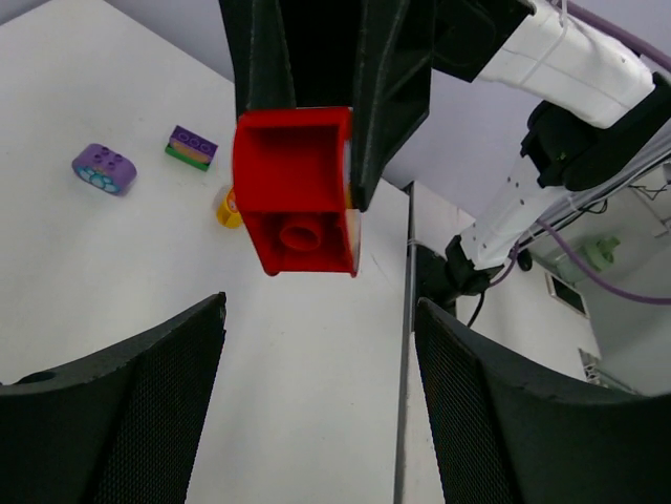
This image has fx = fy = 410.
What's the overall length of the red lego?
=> 5.2 cm
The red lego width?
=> 3.1 cm
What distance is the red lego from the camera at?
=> 11.4 cm
